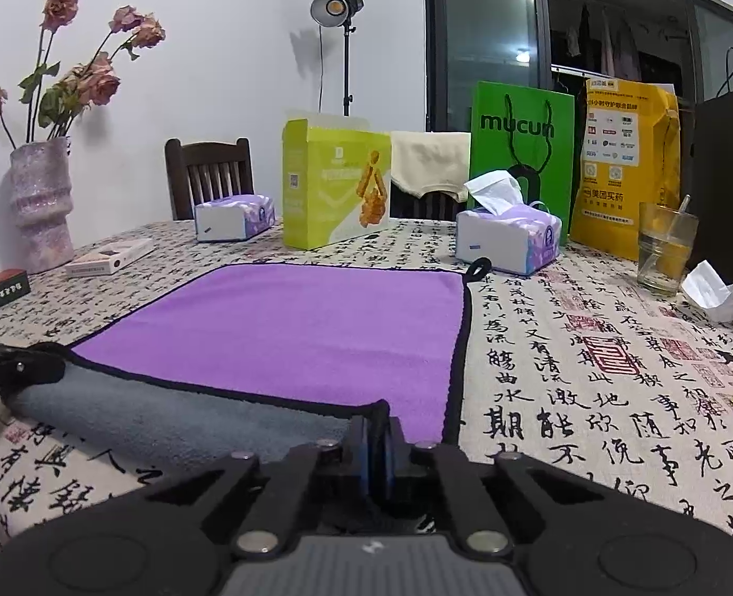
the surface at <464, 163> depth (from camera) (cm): 138.7
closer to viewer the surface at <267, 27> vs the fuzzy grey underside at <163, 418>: fuzzy grey underside at <163, 418>
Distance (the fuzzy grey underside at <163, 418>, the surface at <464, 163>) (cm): 143.8
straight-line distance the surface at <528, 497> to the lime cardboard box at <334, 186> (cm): 52.2
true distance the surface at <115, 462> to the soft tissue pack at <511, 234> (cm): 41.7
